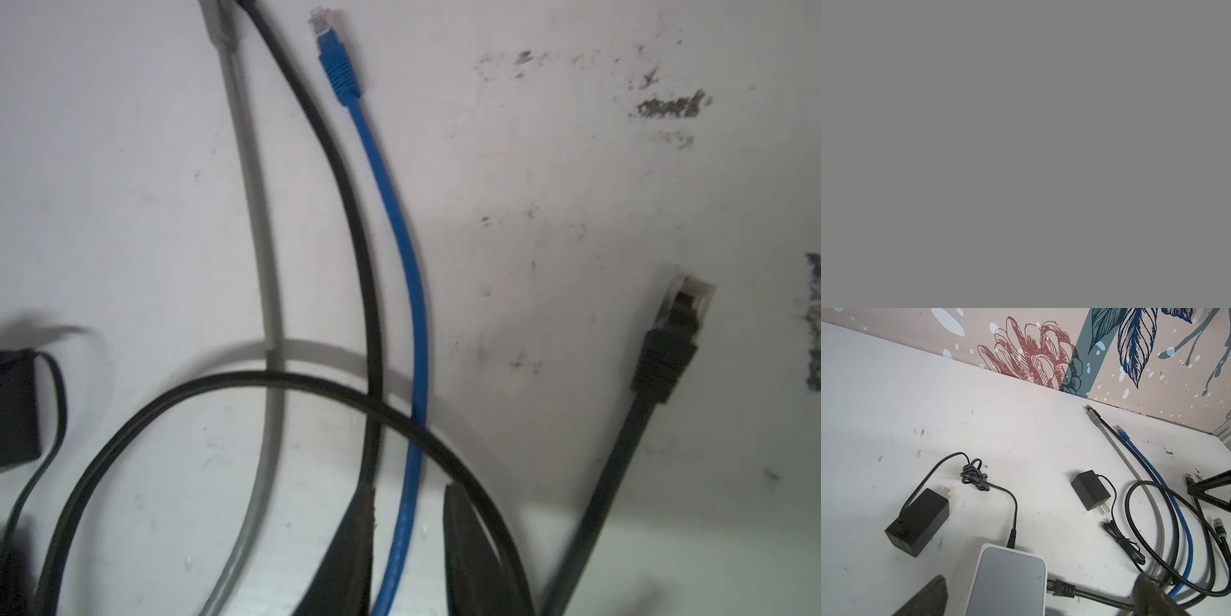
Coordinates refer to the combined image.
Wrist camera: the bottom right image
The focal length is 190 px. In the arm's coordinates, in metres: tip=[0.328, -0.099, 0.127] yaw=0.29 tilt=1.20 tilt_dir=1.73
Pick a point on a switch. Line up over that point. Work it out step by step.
Switch: at (1003, 601)
Spot straight below the gripper: (1001, 612)
Gap right in the image ~ 0.001 m
Gap up in the image ~ 0.008 m
Image right, in the arm's axes = (cos(yaw), sin(yaw)) = (cos(0.29), sin(0.29)) = (0.958, 0.286)
Image up, in the arm's axes = (-sin(yaw), cos(yaw)) = (-0.286, 0.958)
Move = gap right * image right + gap up * image up = 0.001 * (0.958, 0.286) + 0.008 * (-0.286, 0.958) = (-0.001, 0.008) m
Goal = tip + move = (0.328, -0.099) + (-0.001, 0.008) = (0.327, -0.091) m
Length of the move = sqrt((-0.001)**2 + 0.008**2) = 0.008 m
Already lined up (within 0.02 m)? 0.008 < 0.02, so yes
